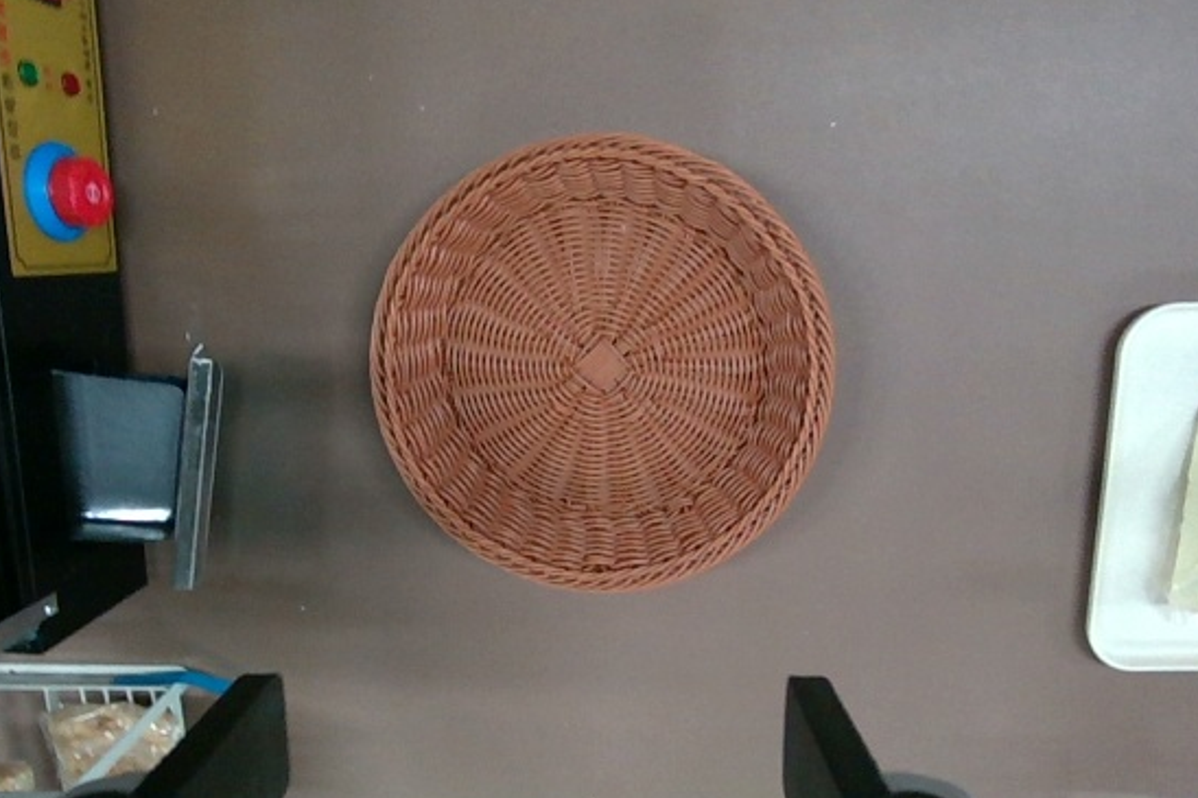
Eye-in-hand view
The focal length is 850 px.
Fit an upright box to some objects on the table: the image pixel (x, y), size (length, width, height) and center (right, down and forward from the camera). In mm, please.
- round brown wicker basket: [600, 361]; [284, 282, 59]; [2, -20, 561] mm

